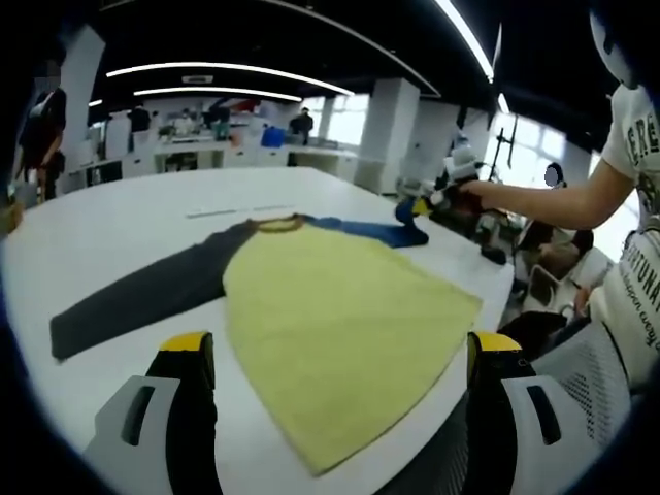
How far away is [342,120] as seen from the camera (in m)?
4.86

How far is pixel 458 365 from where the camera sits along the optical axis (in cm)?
20.9

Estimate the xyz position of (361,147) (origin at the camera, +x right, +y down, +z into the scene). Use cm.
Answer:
(46.1, -196.0, 419.9)

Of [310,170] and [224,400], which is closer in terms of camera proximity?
[224,400]

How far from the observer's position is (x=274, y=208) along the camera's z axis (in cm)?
56.5

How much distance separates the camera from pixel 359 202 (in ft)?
2.50

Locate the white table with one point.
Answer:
(124, 222)

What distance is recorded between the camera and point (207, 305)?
23.3 cm

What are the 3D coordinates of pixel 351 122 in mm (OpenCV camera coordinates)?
(289, -2906, 4690)

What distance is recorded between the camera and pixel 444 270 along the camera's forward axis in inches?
16.75

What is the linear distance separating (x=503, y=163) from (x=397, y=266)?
3741 millimetres

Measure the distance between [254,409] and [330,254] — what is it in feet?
0.98

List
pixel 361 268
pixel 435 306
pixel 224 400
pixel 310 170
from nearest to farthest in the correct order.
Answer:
pixel 224 400
pixel 435 306
pixel 361 268
pixel 310 170

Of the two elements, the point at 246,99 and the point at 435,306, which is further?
the point at 246,99

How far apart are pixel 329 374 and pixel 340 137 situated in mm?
5485

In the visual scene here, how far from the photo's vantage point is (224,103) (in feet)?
14.21

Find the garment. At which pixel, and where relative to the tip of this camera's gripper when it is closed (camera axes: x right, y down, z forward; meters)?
(340,309), offset (0.005, 0.037, 0.153)

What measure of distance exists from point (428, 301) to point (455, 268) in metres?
0.18

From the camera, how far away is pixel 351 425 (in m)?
0.14
